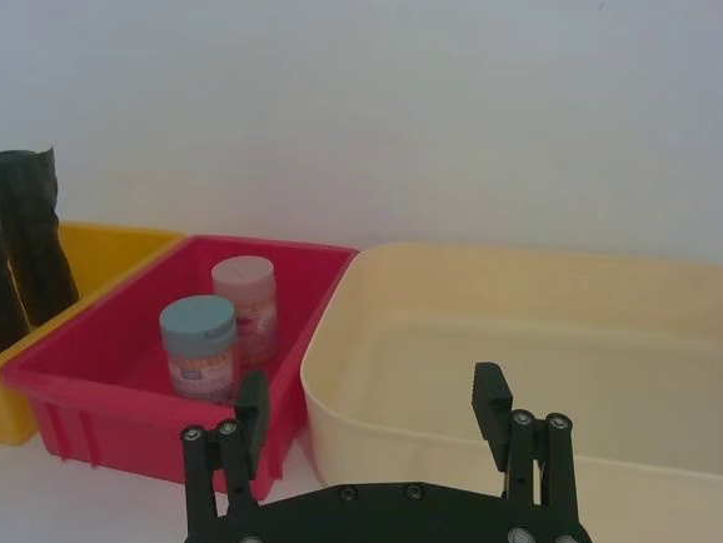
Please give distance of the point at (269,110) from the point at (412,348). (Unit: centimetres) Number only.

27.3

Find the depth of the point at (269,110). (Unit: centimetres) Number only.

49.1

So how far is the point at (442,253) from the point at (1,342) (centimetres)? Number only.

36.5

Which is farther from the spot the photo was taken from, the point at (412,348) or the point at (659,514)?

point at (412,348)

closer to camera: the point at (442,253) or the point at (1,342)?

point at (1,342)

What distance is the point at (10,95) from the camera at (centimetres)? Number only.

53.3

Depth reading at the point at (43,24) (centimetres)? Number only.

49.0

